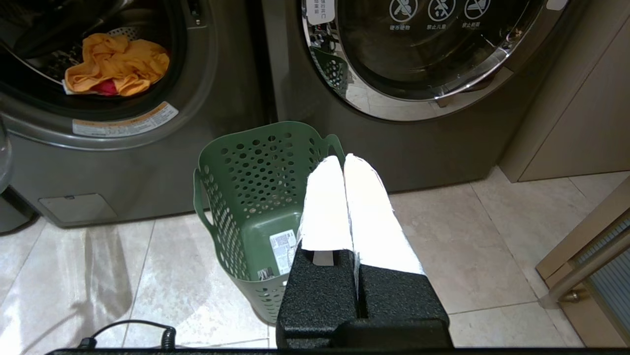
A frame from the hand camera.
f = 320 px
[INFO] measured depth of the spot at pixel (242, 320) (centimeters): 76.2
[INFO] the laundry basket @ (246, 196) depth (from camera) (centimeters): 87.4
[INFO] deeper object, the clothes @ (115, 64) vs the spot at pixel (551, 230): spot at pixel (551, 230)
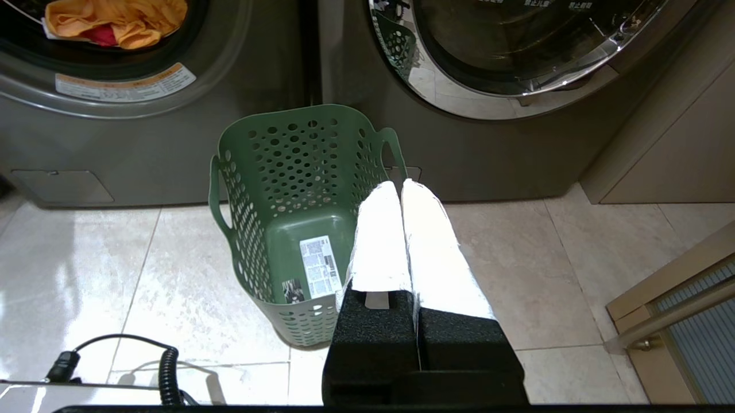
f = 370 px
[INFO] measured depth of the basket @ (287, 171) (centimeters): 80.3
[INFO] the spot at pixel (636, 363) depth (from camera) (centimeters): 75.4
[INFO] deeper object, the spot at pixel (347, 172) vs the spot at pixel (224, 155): spot at pixel (347, 172)
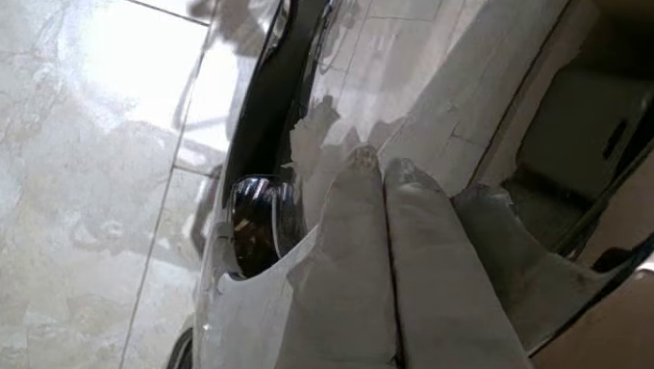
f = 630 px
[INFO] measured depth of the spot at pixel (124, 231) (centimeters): 92.9
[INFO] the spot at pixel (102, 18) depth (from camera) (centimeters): 84.3
